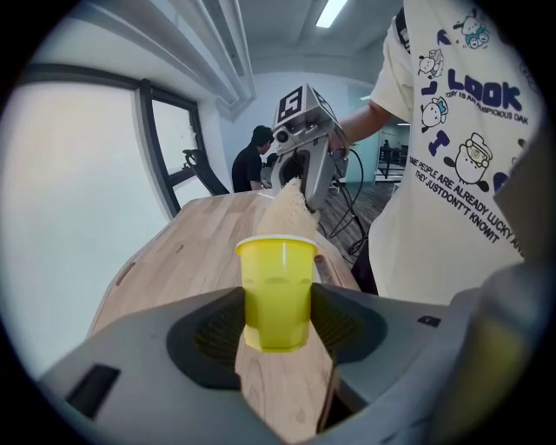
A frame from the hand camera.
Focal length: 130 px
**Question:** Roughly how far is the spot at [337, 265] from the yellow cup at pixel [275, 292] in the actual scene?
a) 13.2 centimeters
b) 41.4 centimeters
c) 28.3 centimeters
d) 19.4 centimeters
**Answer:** c

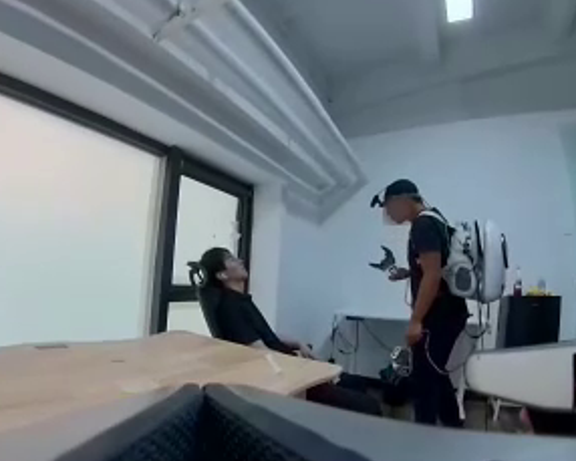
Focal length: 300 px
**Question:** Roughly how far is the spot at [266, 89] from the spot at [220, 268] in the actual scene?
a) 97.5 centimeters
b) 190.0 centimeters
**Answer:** a

